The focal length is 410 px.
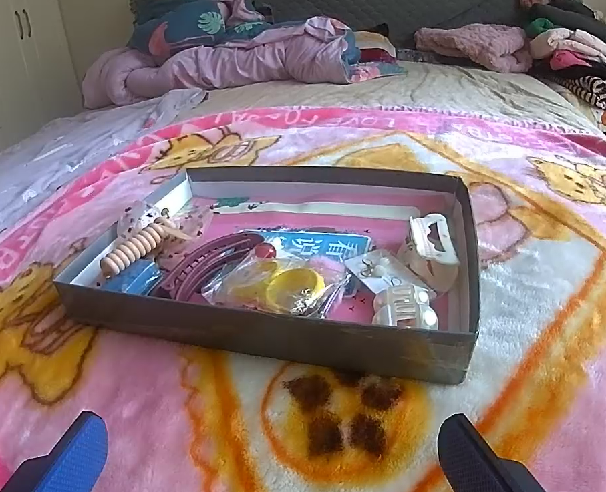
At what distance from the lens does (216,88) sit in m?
1.372

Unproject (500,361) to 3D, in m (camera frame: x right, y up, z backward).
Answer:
(0.122, -0.066, -0.223)

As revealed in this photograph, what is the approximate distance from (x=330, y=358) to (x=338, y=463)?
0.207ft

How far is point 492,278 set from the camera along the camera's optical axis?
0.299 meters

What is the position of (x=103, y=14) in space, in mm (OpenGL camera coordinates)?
(-1287, 1632, -2228)

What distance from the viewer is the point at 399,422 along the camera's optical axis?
0.199 meters

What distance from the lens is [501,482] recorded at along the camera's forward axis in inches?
2.74

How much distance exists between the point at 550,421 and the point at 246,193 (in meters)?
0.366

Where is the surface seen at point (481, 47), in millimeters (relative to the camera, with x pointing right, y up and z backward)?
(696, 794, -1362)

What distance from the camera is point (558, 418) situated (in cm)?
17.9

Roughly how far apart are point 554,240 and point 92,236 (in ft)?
1.538

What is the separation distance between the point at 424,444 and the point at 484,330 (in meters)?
0.097

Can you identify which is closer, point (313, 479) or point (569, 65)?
point (313, 479)

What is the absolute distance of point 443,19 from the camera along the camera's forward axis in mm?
1659

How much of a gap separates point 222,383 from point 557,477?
197 mm

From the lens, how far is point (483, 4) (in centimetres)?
156.7

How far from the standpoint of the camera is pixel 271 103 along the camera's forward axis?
1024 millimetres

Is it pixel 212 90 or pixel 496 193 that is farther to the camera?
pixel 212 90

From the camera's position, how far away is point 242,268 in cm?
28.0

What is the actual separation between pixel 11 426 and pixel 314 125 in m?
0.637

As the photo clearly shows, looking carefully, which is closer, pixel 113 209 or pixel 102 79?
pixel 113 209

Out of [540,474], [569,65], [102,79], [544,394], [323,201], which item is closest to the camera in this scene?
[540,474]

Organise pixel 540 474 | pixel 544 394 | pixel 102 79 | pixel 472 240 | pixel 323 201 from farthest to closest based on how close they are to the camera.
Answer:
pixel 102 79, pixel 323 201, pixel 472 240, pixel 544 394, pixel 540 474
